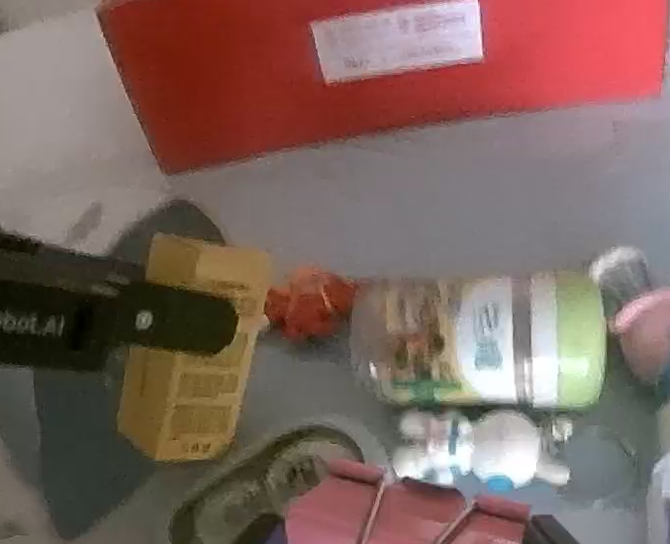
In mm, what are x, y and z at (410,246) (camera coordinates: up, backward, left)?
(11, -320, -32)

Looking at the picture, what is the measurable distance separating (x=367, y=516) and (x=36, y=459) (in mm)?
193

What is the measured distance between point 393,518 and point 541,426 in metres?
0.102

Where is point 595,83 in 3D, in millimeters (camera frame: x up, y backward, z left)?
(102, -363, -134)

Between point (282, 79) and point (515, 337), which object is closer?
point (515, 337)

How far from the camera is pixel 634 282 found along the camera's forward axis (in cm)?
25.0

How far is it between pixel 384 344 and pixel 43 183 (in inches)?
11.60

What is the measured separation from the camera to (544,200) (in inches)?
12.77

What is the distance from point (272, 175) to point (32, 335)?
245 mm

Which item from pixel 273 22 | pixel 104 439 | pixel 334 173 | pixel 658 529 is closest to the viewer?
pixel 658 529

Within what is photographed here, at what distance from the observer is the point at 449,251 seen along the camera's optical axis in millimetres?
312

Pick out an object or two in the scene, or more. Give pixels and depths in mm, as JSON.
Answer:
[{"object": "red box", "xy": [396, 50], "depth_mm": 349}, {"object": "carton", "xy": [194, 403], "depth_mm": 229}, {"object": "green-capped jar", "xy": [485, 342], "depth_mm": 224}, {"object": "orange toy", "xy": [312, 303], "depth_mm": 288}, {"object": "tape dispenser", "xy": [267, 486], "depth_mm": 233}, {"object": "white bunny keychain", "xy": [485, 446], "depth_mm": 222}]

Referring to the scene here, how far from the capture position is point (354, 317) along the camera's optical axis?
242 millimetres

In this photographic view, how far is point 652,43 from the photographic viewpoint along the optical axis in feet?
1.124

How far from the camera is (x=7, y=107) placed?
538 mm

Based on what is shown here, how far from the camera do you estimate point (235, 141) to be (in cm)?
38.7

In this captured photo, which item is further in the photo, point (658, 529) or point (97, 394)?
point (97, 394)

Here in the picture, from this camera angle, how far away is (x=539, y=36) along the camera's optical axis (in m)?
0.341
